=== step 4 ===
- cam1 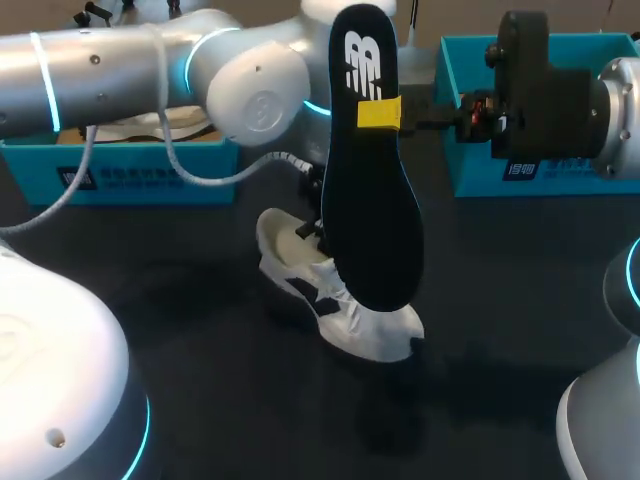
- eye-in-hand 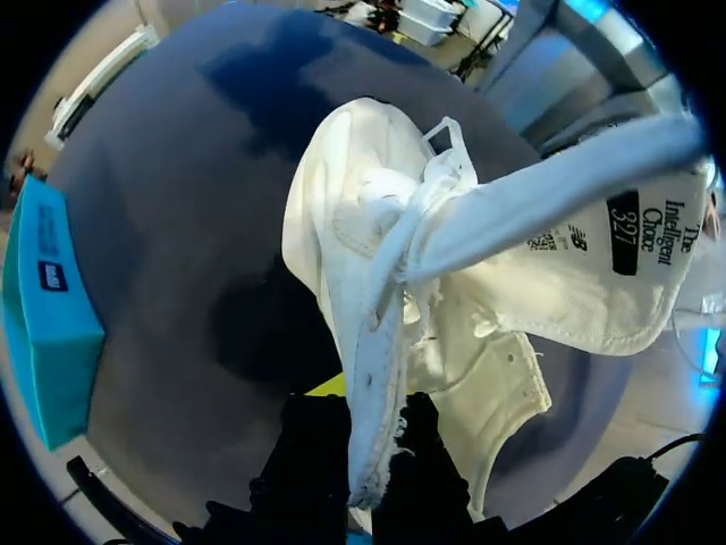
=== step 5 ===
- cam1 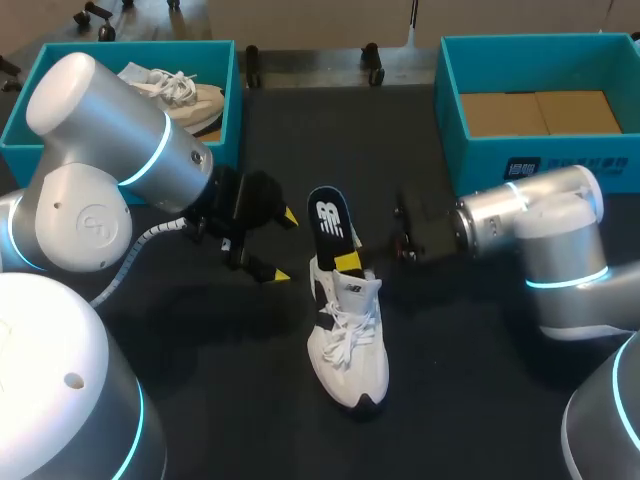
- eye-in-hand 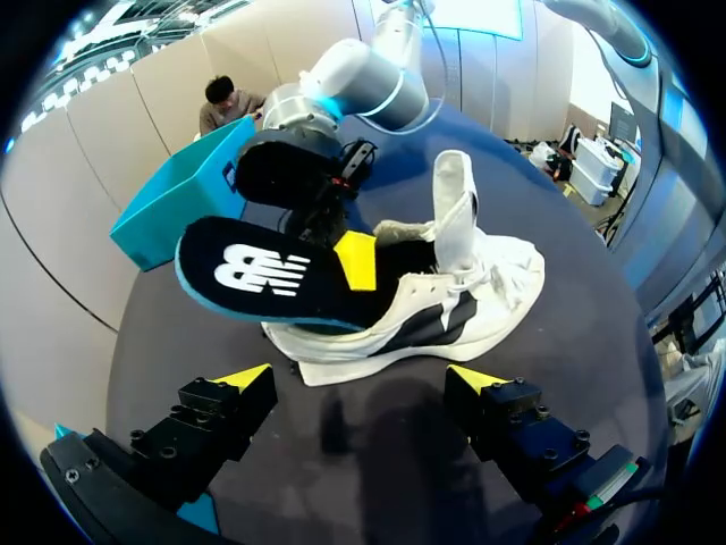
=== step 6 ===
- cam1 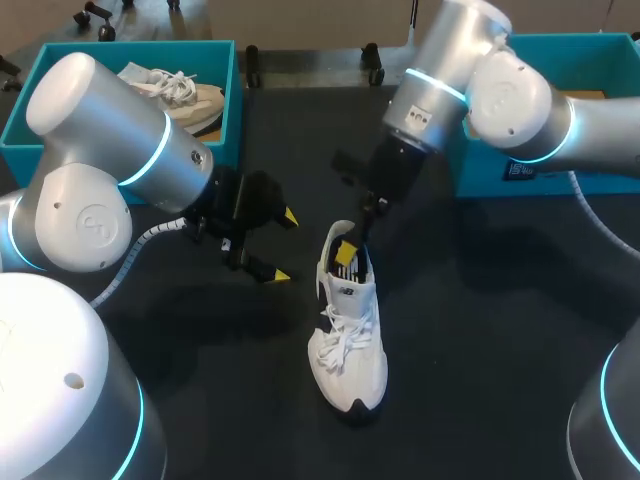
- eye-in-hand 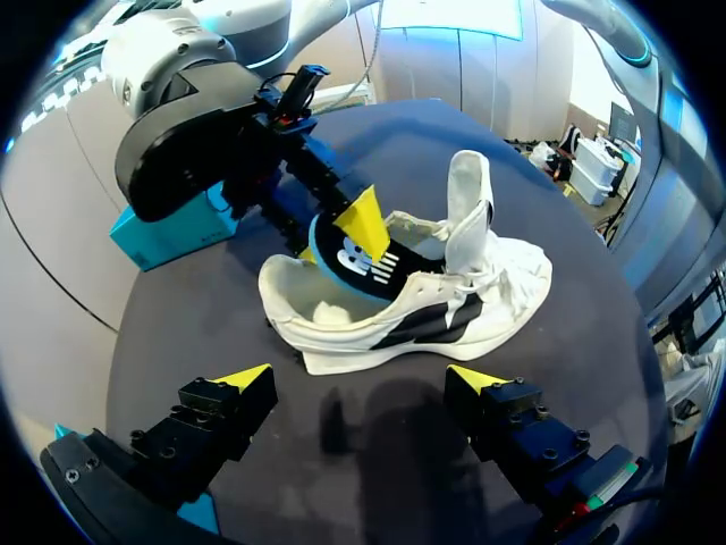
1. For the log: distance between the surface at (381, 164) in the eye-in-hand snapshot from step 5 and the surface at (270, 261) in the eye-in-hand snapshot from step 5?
approx 39.9 centimetres
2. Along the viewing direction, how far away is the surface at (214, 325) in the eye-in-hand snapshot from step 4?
About 20.1 centimetres from the camera.
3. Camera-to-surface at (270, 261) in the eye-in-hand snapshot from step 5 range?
It's roughly 12.6 centimetres from the lens.
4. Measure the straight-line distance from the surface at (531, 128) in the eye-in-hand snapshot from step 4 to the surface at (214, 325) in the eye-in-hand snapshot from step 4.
They're about 79.6 centimetres apart.
